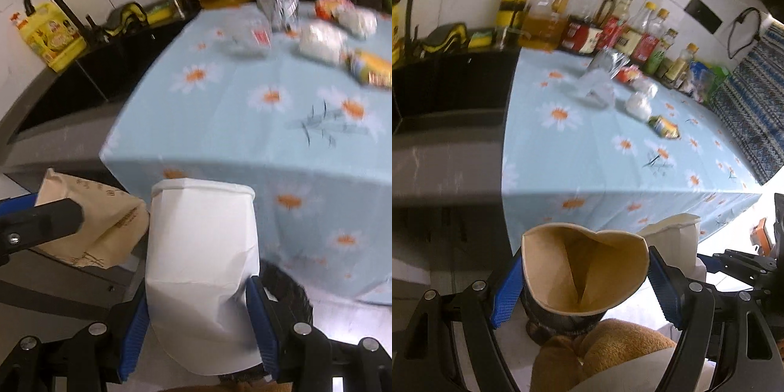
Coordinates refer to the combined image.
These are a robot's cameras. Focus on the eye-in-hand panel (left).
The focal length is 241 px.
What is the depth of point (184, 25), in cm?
38.1
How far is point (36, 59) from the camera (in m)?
0.46
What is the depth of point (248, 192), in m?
0.13
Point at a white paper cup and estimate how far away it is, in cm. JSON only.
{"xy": [200, 262], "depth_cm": 10.1}
